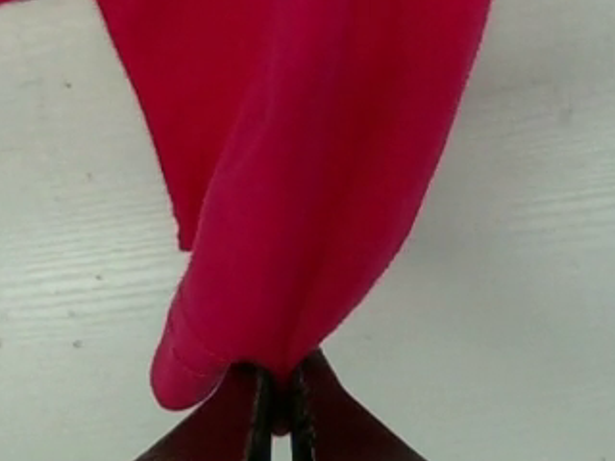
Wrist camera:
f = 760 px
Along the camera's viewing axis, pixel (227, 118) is 0.23 m out.
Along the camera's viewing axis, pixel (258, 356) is 0.14 m out.
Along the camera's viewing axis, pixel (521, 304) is 0.24 m out.
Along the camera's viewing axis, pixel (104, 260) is 0.26 m out.
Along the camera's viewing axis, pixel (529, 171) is 0.23 m out.
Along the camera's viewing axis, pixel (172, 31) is 0.23 m out.
